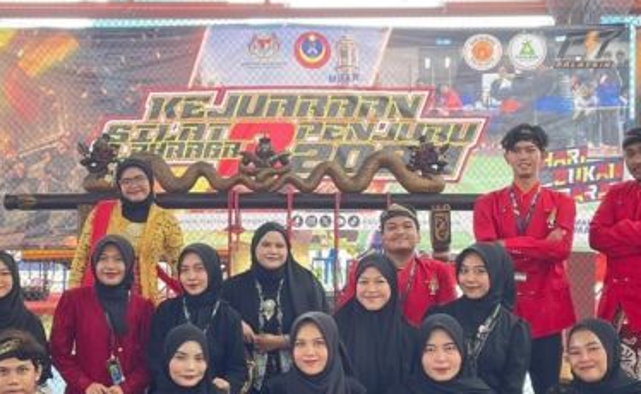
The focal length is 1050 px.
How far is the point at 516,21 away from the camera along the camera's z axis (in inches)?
349

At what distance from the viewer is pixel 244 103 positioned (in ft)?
28.6

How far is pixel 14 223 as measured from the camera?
28.1ft

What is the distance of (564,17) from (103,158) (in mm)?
4216

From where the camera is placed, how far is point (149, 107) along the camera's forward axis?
8.70 meters

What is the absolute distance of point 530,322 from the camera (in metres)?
5.41

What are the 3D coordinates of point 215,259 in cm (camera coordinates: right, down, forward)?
(-52, 31, 513)

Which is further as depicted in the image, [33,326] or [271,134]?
[271,134]

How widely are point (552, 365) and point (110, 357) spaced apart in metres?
2.27

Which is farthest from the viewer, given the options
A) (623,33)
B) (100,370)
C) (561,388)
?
(623,33)

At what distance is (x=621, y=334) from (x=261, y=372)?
6.11 ft

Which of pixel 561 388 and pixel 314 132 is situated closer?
pixel 561 388

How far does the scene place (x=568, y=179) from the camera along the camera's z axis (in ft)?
28.7

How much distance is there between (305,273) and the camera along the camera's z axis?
5432 millimetres

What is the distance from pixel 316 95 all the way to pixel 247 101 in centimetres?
57

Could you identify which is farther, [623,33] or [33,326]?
[623,33]

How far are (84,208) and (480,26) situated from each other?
4166 mm

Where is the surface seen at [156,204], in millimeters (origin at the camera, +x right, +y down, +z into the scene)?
(-910, 42, 5776)

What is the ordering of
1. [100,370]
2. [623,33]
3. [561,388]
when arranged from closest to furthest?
[561,388]
[100,370]
[623,33]

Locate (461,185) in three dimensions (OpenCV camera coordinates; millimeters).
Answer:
(1170, -87, 8849)

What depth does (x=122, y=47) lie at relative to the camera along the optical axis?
341 inches

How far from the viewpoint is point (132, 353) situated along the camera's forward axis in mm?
5183

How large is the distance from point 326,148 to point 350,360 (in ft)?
13.1
